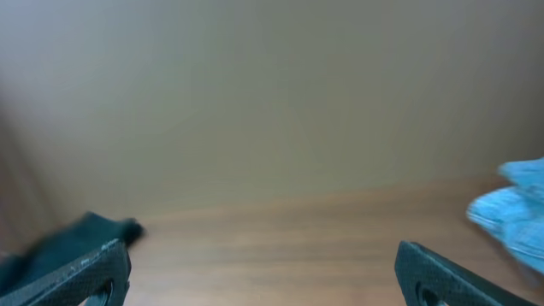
The spot at 61,94 is how far from the camera? (in centimeters)
~74.3 cm.
Which is closest to the camera between the spot at 207,20 and the spot at 483,209?
The spot at 483,209.
The spot at 23,172 or the spot at 60,79, which one's closer?
The spot at 60,79.
Judging from the image, how far is the spot at 225,250 from the spot at 161,209? (in centimeters)
~35.4 cm.
What's the range from the camera to the spot at 225,250? (in centimeters)
~52.8 cm.
